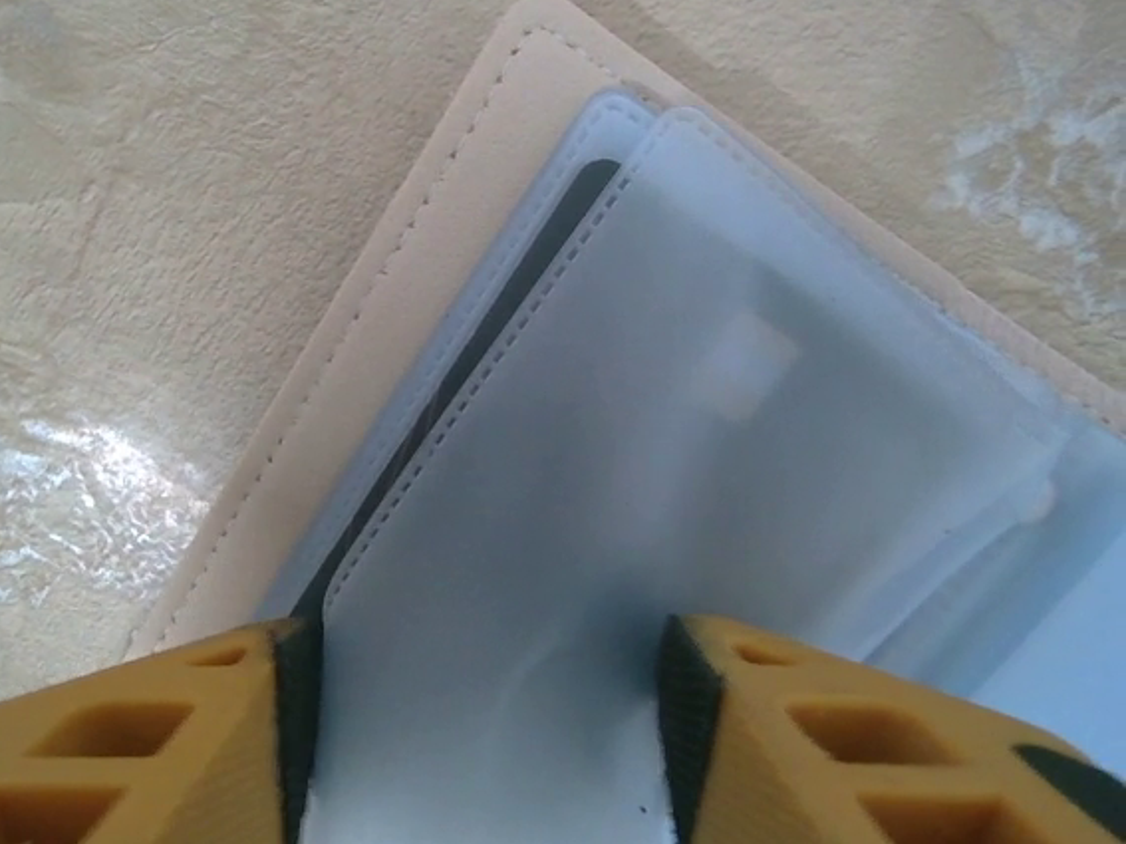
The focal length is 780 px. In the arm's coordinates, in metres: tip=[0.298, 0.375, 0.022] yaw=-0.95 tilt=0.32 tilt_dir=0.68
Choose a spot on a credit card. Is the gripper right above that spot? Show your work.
Credit card: pixel (447, 396)
Going straight down, the gripper lands at: (491, 644)
Gap right in the image ≈ -0.006 m
Gap up in the image ≈ 0.030 m
Image right, in the arm's axes = (cos(yaw), sin(yaw)) = (cos(-0.95), sin(-0.95)) = (0.582, -0.813)
Image up, in the arm's axes = (-sin(yaw), cos(yaw)) = (0.813, 0.582)
Move = gap right * image right + gap up * image up = -0.006 * (0.582, -0.813) + 0.030 * (0.813, 0.582) = (0.021, 0.022) m
Target = tip + move = (0.298, 0.375) + (0.021, 0.022) = (0.319, 0.397) m
Length of the move = sqrt(0.021^2 + 0.022^2) = 0.030 m
Lined up (within 0.02 m)? 0.030 >= 0.02, so no
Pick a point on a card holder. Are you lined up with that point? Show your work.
Card holder: pixel (392, 277)
Going straight down, the gripper lands at: (491, 644)
Gap right in the image ≈ -0.012 m
Gap up in the image ≈ 0.045 m
Image right, in the arm's axes = (cos(yaw), sin(yaw)) = (cos(-0.95), sin(-0.95)) = (0.582, -0.813)
Image up, in the arm's axes = (-sin(yaw), cos(yaw)) = (0.813, 0.582)
Move = gap right * image right + gap up * image up = -0.012 * (0.582, -0.813) + 0.045 * (0.813, 0.582) = (0.030, 0.036) m
Target = tip + move = (0.298, 0.375) + (0.030, 0.036) = (0.328, 0.411) m
Length of the move = sqrt(0.030^2 + 0.036^2) = 0.047 m
Lined up (within 0.02 m)? 0.047 >= 0.02, so no
